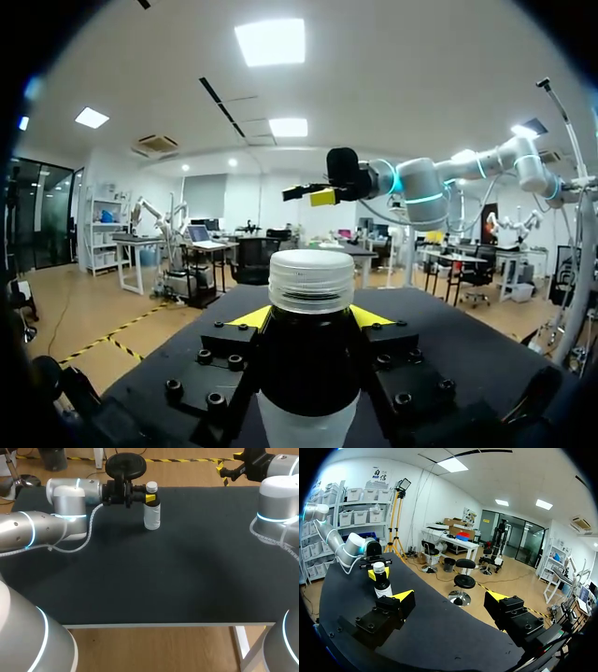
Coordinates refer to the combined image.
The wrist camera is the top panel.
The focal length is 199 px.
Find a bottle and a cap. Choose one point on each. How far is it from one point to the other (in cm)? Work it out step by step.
Bottle: pixel (307, 372), depth ≈ 8.2 cm
Cap: pixel (311, 279), depth ≈ 8.4 cm
Offset in the image plane ≈ 5.2 cm
Depth offset = 8.4 - 8.2 = 0.2 cm
Distance = √(offset in the image plane² + depth offset²) = √(5.2² + 0.2²) = 5.2 cm
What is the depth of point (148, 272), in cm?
270.4
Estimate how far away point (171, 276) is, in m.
1.86
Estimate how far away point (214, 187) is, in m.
4.02
